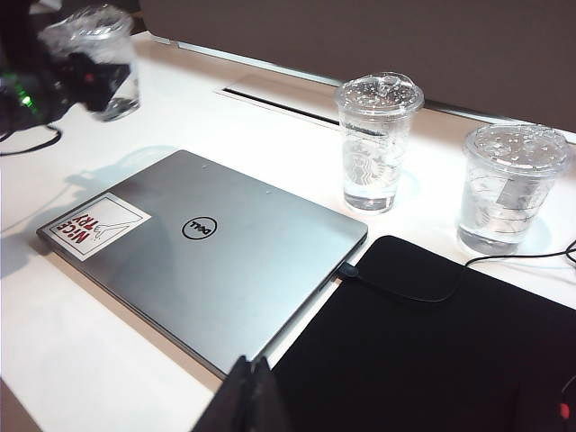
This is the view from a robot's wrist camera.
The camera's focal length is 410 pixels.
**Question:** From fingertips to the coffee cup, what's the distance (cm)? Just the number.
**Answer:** 41.9

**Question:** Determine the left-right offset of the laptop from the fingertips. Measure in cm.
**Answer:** 7.6 left

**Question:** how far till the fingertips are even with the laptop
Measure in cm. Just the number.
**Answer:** 27.6

